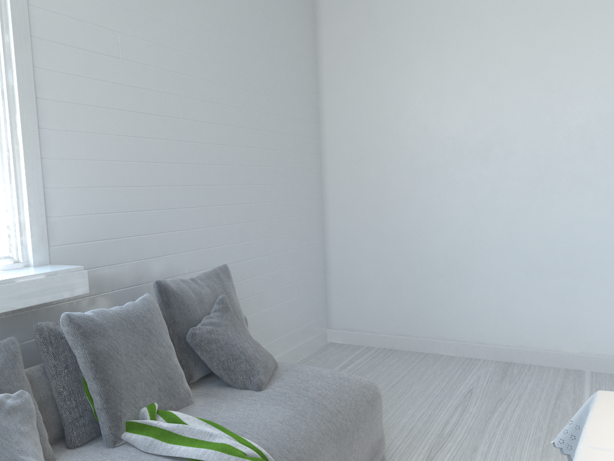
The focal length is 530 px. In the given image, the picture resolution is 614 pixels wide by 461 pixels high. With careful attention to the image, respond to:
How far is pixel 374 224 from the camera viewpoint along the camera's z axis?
16.7 feet

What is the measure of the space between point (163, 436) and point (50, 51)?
6.44 feet

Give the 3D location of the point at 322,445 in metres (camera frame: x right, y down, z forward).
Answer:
(0.07, 0.92, 2.38)

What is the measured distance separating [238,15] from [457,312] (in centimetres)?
310

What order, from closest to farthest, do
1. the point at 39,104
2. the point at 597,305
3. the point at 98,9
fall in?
the point at 39,104 → the point at 98,9 → the point at 597,305

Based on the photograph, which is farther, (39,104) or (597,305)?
(597,305)

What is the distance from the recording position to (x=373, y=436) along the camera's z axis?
9.32 ft

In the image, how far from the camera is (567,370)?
4.32 meters

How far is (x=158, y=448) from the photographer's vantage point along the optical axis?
209 cm

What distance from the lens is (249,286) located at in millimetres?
4236

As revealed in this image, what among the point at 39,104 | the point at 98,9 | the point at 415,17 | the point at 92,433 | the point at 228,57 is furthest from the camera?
the point at 415,17

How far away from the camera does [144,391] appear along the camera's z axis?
2.33 m

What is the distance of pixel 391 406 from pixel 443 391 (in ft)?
1.60

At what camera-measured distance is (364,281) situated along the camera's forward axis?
17.0 feet

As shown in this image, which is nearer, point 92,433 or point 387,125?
point 92,433

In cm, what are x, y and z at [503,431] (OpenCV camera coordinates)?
(122, 119, 330)

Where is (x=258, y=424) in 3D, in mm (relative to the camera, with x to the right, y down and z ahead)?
(-216, 811, 2346)

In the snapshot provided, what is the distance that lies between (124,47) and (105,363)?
1.88m

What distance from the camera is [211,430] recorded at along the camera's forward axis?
220 centimetres

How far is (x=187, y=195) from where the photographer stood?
3.60m

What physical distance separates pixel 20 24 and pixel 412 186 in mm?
3339

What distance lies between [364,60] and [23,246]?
11.5 feet
